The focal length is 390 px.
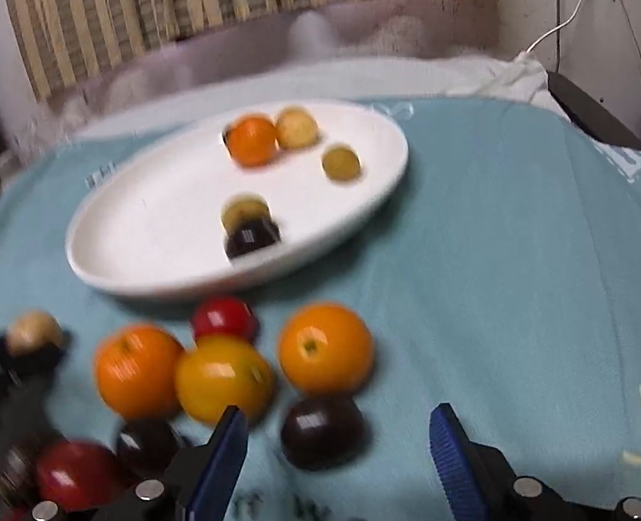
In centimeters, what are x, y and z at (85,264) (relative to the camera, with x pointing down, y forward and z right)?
(-0.2, 22.6, -15.7)

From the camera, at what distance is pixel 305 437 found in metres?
0.12

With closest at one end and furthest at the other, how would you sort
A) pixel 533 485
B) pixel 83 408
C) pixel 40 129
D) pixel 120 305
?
pixel 533 485
pixel 83 408
pixel 120 305
pixel 40 129

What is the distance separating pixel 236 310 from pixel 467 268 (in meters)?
0.11

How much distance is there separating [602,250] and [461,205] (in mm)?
86

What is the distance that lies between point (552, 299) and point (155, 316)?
20.8cm

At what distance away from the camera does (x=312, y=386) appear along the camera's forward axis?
0.449 ft

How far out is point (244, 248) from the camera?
0.659 feet

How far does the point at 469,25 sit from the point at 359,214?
3.175 ft

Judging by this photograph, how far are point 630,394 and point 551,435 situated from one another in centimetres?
3.7

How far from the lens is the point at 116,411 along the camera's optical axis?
0.14m

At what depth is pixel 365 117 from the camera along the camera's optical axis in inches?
12.08

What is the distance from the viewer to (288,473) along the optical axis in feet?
0.42

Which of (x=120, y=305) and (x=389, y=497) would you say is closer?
(x=389, y=497)

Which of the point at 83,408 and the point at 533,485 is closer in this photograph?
the point at 533,485

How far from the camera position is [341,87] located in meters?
0.48

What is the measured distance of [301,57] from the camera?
99.7 cm

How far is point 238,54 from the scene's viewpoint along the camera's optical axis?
1006mm

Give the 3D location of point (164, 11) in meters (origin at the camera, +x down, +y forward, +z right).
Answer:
(-0.635, 0.768, -0.390)

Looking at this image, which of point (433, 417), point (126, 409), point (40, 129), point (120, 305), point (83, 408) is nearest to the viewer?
point (433, 417)

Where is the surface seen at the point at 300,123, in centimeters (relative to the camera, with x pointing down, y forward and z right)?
(-11.7, 31.7, -1.8)

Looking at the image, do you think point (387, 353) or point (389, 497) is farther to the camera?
point (387, 353)

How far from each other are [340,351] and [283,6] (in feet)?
3.34
